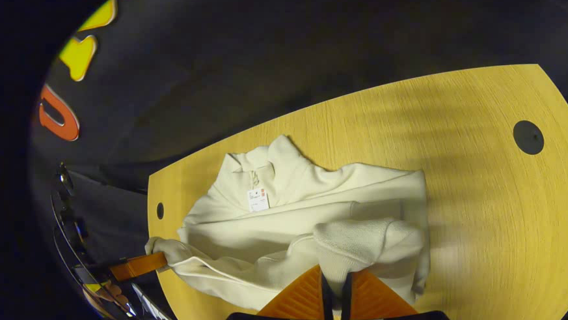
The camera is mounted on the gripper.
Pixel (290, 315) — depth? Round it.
approx. 7 centimetres

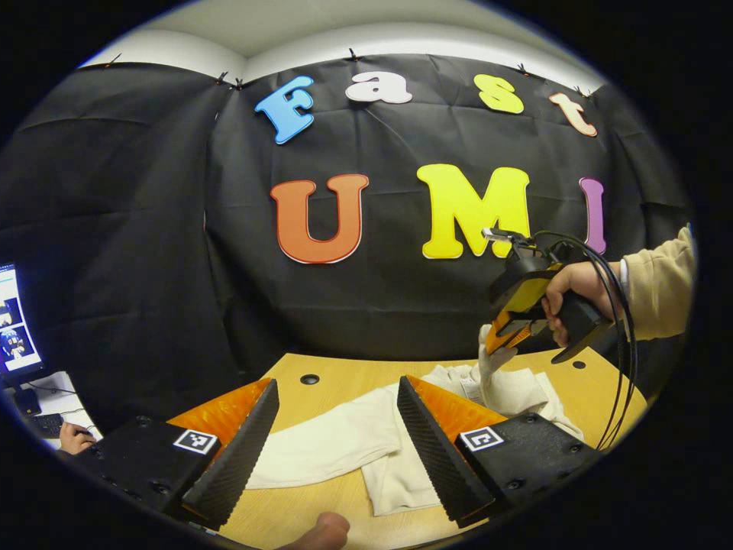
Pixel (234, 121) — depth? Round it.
approx. 64 centimetres

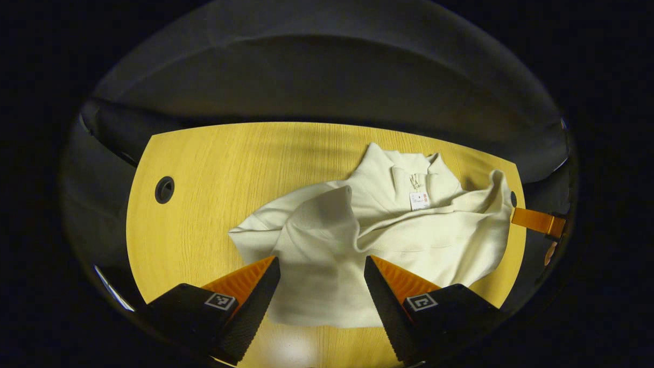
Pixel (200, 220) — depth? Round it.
approx. 21 centimetres

